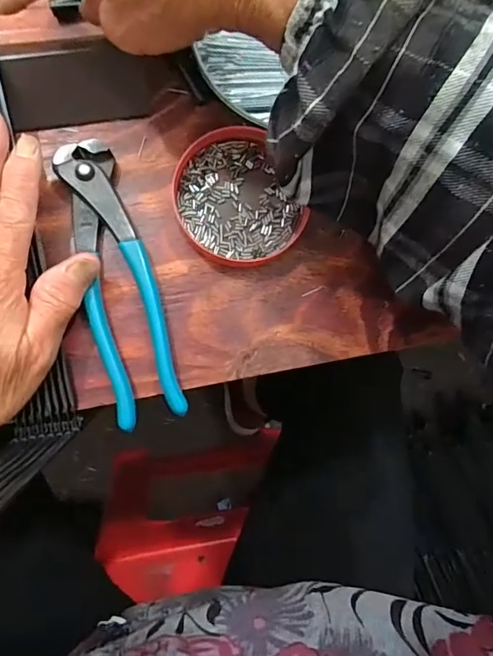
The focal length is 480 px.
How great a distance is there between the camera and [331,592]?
0.821ft

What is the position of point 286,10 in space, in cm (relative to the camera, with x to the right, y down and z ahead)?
(1.6, -12.4, 18.7)

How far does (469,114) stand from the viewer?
17.5 cm

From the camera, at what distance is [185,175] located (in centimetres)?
28.6

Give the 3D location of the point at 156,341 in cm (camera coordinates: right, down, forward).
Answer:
(-5.1, 0.8, 27.0)

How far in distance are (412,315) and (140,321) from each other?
0.166 m

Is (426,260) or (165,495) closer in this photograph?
(426,260)

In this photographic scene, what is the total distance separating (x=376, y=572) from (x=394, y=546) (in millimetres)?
31

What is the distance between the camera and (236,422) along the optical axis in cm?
98.2

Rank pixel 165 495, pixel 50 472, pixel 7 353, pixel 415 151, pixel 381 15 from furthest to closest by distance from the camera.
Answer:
pixel 165 495, pixel 50 472, pixel 7 353, pixel 415 151, pixel 381 15

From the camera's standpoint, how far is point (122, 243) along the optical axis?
27.2cm

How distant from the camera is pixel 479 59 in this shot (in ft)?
0.556

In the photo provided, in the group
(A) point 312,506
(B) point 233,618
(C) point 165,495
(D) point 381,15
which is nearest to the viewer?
(D) point 381,15

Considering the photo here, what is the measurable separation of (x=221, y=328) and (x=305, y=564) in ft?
1.024

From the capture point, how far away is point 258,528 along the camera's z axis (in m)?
0.511

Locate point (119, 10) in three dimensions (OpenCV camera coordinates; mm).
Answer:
(-56, -142, 212)

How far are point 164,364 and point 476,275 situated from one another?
0.164 metres

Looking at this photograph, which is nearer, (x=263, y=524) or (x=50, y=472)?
(x=263, y=524)

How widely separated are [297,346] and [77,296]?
0.129m

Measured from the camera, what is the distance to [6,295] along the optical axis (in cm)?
23.1

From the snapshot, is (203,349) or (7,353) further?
(203,349)

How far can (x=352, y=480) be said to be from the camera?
48.3cm

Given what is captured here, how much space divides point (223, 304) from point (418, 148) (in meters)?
0.140
